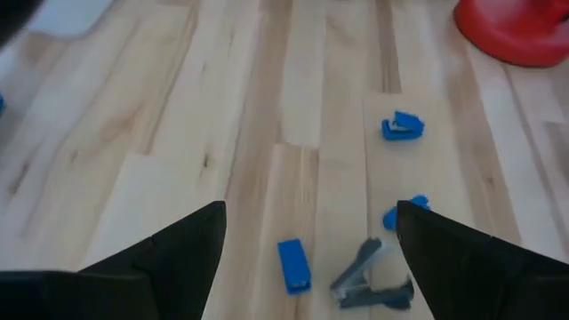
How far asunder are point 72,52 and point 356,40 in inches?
12.76

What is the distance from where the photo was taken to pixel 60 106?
0.922ft

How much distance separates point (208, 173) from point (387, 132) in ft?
0.563

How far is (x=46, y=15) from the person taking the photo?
32.9cm

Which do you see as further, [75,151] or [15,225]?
[75,151]

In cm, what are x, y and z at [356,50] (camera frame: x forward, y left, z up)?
(34.1, -8.4, 13.4)

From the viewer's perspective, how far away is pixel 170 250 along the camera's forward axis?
0.220ft

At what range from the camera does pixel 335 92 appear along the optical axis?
1.011ft

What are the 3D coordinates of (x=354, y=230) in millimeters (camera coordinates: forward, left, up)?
(239, -56, -56)

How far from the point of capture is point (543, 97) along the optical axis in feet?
1.059

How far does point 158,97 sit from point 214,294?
7.82 inches

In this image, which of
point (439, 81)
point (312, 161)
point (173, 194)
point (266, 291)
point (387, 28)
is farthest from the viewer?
point (387, 28)

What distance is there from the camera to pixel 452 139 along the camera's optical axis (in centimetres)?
28.9

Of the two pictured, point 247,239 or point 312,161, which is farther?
point 312,161

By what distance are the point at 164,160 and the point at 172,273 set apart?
0.698 ft

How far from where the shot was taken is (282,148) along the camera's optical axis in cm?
27.3

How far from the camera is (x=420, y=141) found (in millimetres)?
285

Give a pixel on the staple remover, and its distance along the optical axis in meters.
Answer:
(356, 297), 0.202 meters
